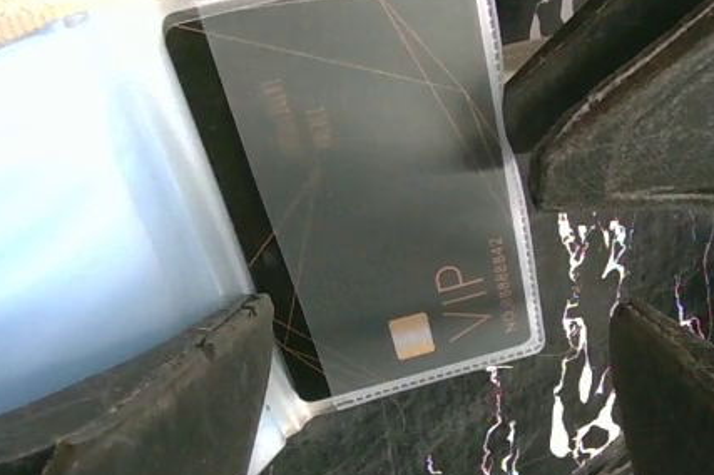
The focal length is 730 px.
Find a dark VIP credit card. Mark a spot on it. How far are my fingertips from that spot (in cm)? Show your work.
Where the fingertips would meet: pixel (435, 310), depth ~ 14.9 cm
Dark VIP credit card: pixel (333, 76), depth ~ 13.2 cm
Forward = object depth - fingertip depth = 13.2 - 14.9 = -1.7 cm
Right of the fingertips ~ -1.8 cm
Down from the fingertips ~ -4.5 cm
Total distance = sqrt(forward**2 + right**2 + down**2) = sqrt((-1.7)**2 + (-1.8)**2 + (-4.5)**2) = 5.1 cm
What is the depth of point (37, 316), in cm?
11.8
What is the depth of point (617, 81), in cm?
12.4
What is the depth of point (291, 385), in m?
0.158
